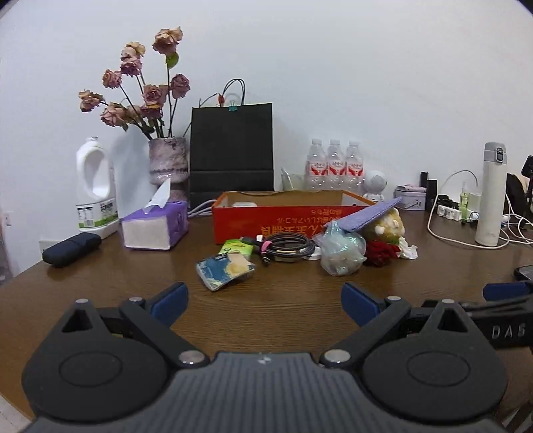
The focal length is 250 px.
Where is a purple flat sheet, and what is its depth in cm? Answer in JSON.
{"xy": [370, 215], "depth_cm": 32.2}
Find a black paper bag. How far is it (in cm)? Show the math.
Position in the image: (231, 153)
Edge pixels: (189, 152), (273, 150)
Size in the image = √((273 − 189)² + (152 − 150)²) = 84 px
True size ≈ 24.8 cm
Depth = focal length × true size / size in the image = 250 × 24.8 / 84 = 73.8 cm
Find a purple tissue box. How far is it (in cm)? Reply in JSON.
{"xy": [155, 226], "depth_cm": 41.4}
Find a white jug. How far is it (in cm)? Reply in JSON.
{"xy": [95, 186], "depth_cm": 49.3}
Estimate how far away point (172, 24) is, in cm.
67.9
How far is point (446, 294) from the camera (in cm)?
25.1
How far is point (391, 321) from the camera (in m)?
0.07
